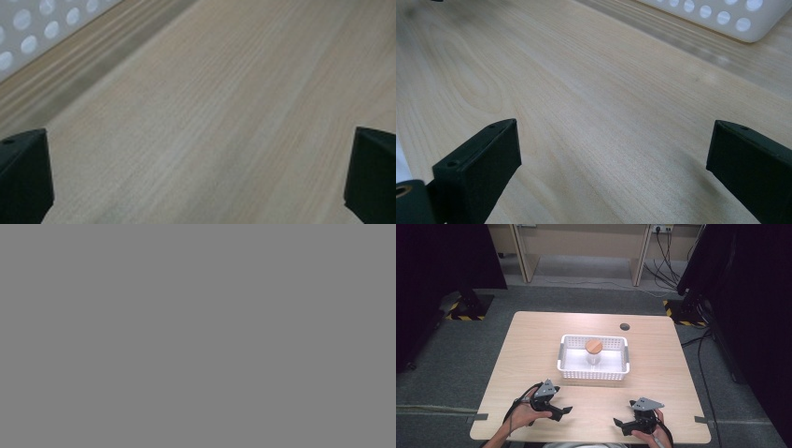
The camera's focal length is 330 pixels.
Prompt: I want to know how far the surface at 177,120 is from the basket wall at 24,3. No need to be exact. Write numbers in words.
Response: eight centimetres

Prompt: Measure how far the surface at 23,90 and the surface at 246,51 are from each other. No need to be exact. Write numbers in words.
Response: twelve centimetres

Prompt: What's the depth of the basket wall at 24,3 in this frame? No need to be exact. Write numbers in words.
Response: thirteen centimetres

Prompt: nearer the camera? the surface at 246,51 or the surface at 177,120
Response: the surface at 177,120

